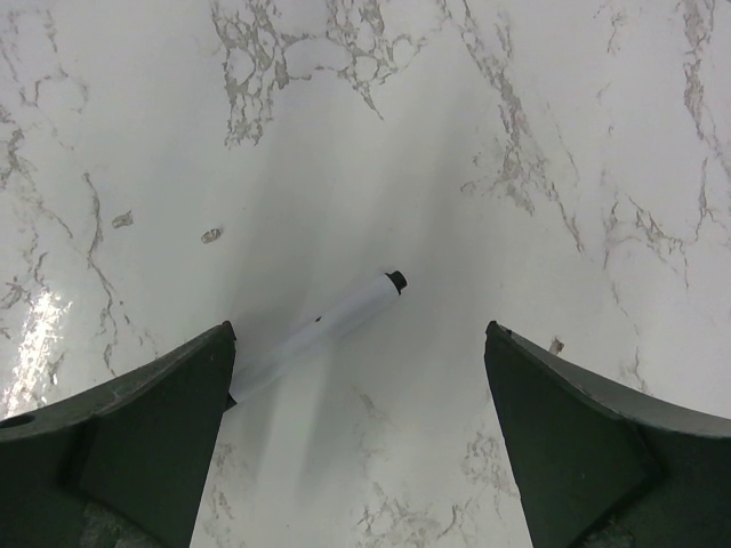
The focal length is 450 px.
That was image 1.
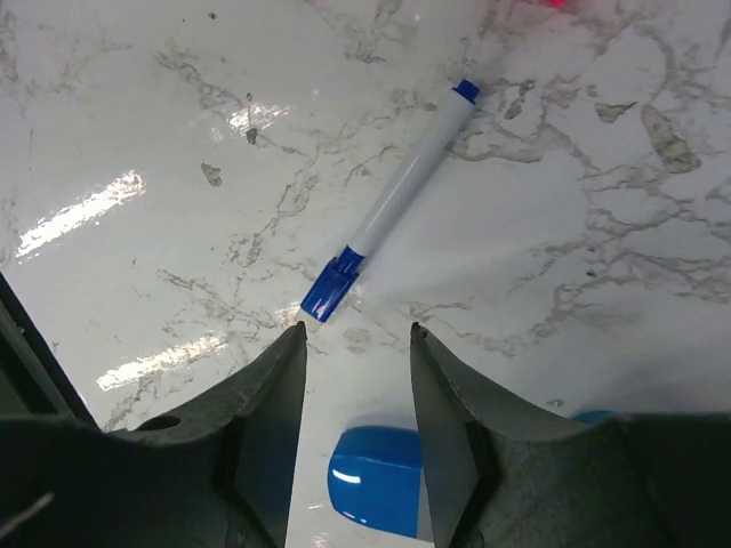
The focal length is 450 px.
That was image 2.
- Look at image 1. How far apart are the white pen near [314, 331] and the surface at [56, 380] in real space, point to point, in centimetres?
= 8.4
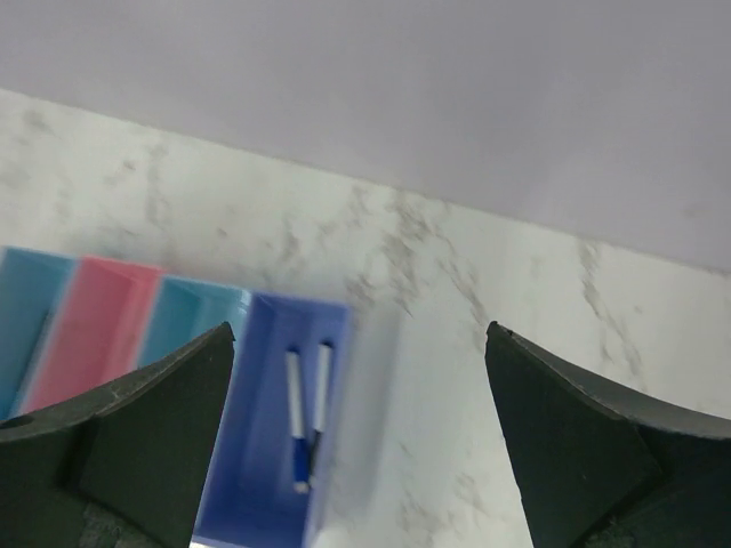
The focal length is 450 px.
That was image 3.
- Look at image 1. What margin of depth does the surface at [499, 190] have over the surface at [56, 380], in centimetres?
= 3.6
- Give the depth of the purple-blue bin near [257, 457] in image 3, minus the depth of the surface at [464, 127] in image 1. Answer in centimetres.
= 18.6
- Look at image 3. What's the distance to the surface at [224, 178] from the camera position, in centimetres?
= 44.0
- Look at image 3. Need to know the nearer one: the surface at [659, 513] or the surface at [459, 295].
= surface at [659, 513]
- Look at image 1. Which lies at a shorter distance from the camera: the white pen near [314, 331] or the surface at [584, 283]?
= white pen near [314, 331]
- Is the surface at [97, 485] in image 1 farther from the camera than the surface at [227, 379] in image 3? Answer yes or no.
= no
